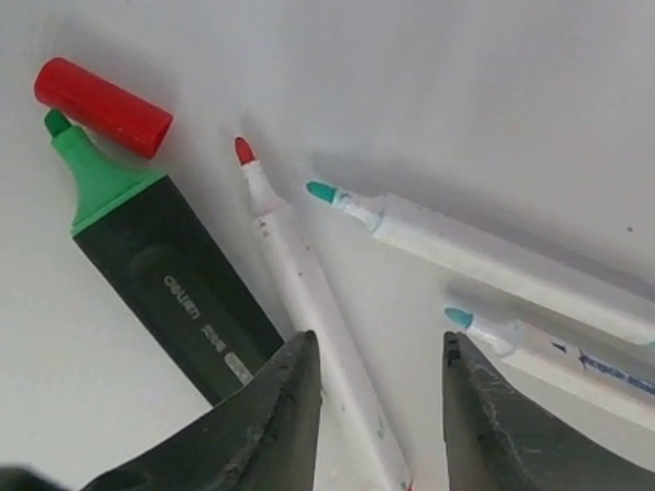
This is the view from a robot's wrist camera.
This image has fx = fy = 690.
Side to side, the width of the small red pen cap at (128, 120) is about 12 mm.
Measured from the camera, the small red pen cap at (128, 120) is 165 mm away.
